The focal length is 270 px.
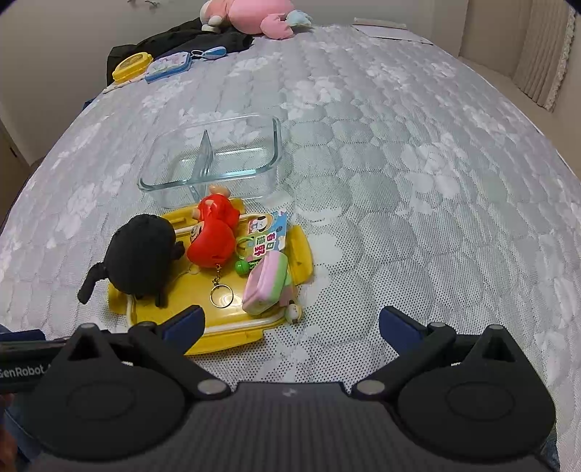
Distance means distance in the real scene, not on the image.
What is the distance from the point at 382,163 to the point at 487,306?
246mm

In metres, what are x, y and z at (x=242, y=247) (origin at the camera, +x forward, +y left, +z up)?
(0.291, 0.051, -0.003)

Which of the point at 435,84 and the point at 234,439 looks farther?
the point at 435,84

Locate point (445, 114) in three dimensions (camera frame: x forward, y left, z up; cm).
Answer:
(45.3, -32.6, 27.3)

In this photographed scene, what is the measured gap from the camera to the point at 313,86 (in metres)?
0.529

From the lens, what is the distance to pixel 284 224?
28.4 cm

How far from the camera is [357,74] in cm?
57.0

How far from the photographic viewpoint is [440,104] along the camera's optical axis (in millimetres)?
481

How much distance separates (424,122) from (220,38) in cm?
74.3

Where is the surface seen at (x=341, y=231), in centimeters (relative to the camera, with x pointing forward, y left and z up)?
(30.6, -5.9, 1.5)

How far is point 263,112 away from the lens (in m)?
0.471

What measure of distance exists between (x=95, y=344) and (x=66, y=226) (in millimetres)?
432

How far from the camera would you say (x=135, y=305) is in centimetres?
26.3

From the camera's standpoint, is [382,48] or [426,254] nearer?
[426,254]

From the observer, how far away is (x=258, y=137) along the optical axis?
1.387ft

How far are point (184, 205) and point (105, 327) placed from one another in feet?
0.626

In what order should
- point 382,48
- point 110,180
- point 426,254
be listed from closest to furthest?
point 426,254 → point 110,180 → point 382,48

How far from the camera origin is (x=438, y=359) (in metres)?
0.071

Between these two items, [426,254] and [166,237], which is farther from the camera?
[426,254]

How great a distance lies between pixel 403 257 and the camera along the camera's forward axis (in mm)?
283

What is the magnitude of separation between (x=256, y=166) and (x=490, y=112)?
59.6 centimetres

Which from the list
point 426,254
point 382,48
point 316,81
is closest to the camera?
point 426,254

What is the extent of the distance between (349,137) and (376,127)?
6.3 cm
